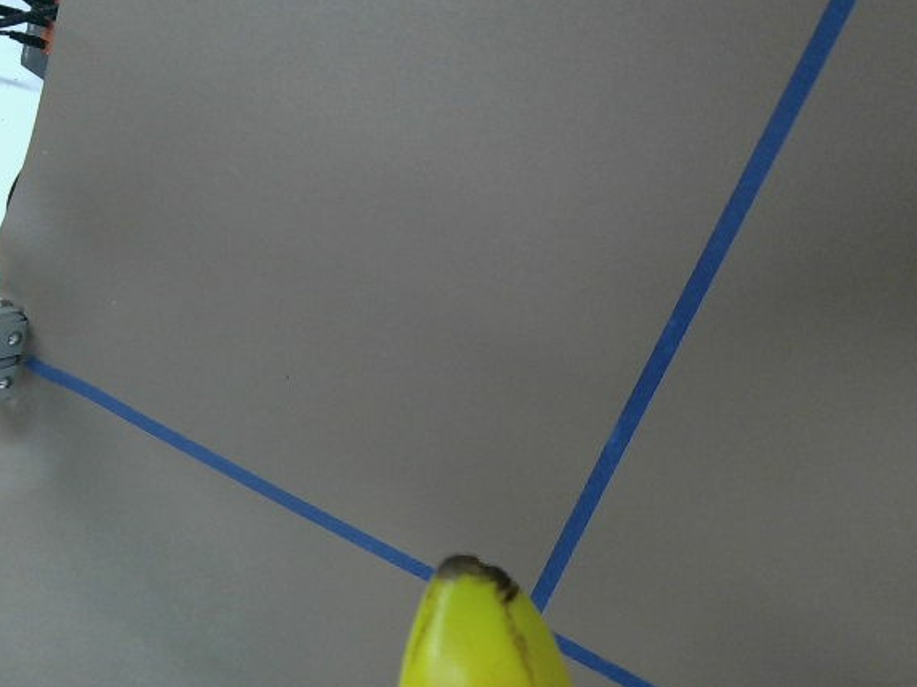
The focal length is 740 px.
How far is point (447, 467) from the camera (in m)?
0.420
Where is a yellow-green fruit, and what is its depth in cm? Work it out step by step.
Location: (484, 671)
Endpoints: (407, 645), (556, 645)
Span in the image = 556 - 407 = 149 px
Real span ≈ 3.0 cm
Distance = focal length · real span / span in the image = 740 · 3.0 / 149 = 14.9 cm
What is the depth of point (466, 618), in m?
0.147
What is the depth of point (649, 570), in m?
0.395
